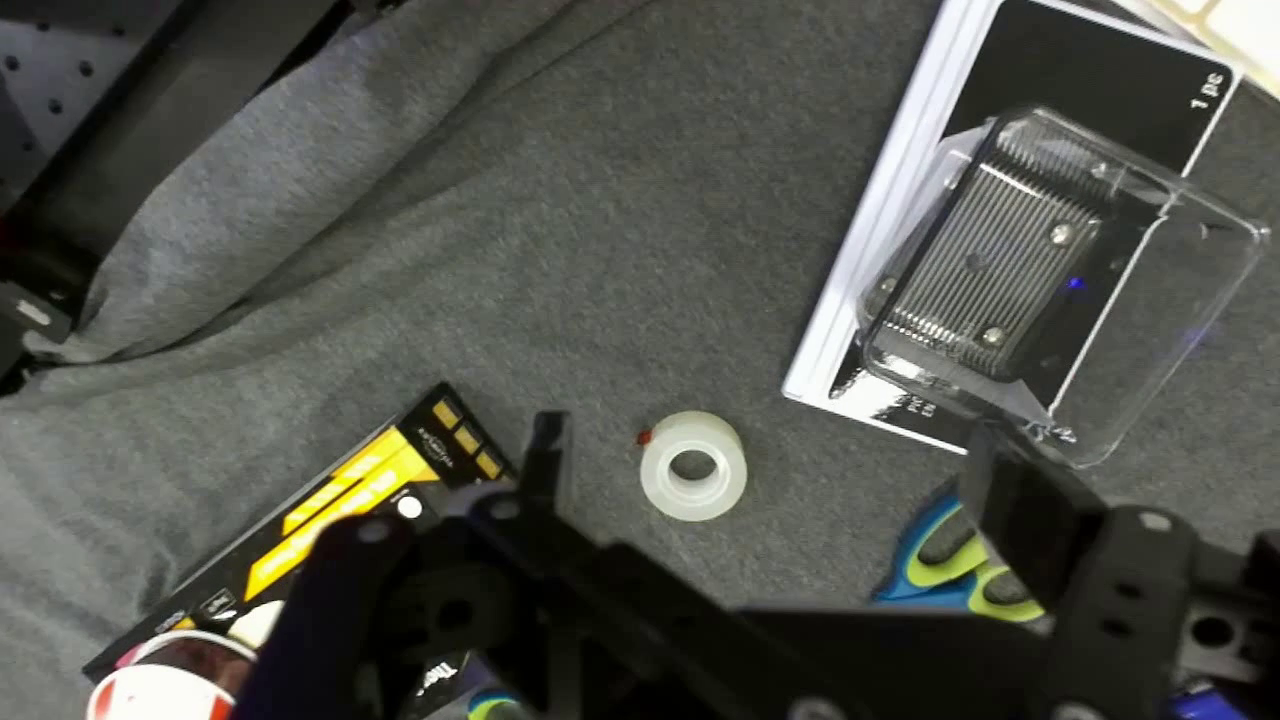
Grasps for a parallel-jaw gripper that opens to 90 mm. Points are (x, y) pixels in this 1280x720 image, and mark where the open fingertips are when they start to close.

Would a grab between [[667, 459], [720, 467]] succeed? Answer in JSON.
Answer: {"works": false, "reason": "too_narrow"}

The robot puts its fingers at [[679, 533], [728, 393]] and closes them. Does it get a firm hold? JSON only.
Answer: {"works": true}

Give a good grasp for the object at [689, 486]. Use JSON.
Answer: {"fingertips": [[623, 461], [764, 466]]}

